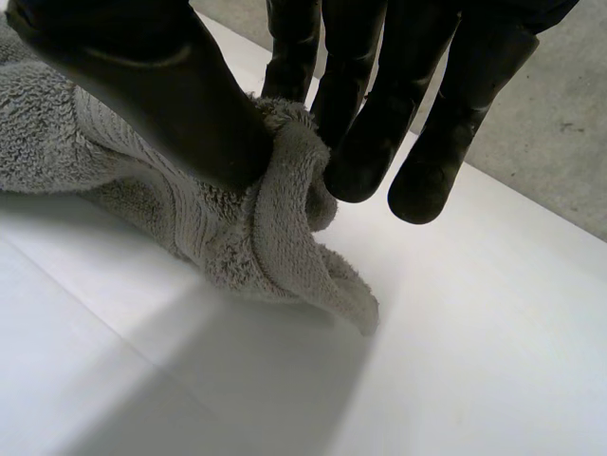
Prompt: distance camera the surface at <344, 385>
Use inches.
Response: 9.3 in

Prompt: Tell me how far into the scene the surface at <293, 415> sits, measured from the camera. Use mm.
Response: 212 mm

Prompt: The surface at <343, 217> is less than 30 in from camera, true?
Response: yes

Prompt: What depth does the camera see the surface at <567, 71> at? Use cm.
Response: 48.0 cm

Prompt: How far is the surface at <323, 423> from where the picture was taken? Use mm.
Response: 215 mm

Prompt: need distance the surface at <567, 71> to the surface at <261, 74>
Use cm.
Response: 41.2 cm

